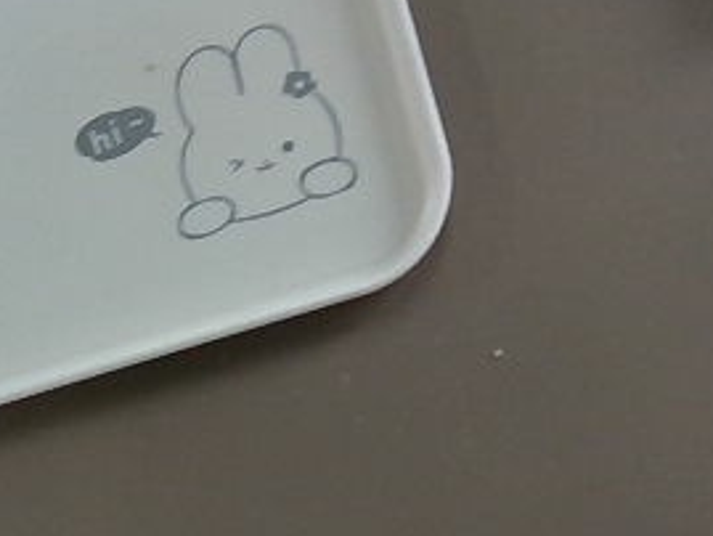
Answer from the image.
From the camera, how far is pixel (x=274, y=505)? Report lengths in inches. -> Somewhere near 15 in.
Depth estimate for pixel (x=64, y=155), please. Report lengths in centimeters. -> 41 cm.
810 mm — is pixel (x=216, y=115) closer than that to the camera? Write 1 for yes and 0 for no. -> 1
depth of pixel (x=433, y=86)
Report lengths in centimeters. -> Roughly 39 cm.
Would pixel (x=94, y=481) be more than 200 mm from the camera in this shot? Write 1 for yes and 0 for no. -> 1
